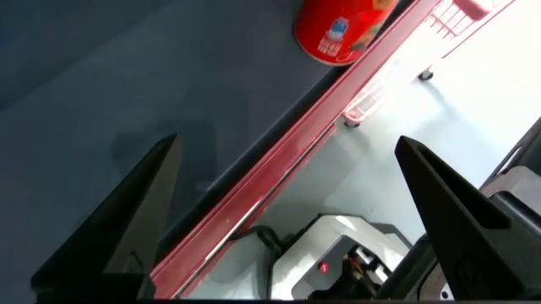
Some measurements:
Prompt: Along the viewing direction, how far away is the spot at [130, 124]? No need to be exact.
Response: 0.19 metres.

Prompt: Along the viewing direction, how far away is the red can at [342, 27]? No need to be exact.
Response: 0.20 metres.

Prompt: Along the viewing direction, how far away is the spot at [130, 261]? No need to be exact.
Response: 0.08 metres.

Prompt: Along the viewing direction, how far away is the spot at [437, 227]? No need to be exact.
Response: 0.10 metres.

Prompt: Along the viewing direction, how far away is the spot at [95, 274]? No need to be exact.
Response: 0.07 metres.

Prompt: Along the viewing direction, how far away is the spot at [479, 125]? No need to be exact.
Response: 1.41 metres.

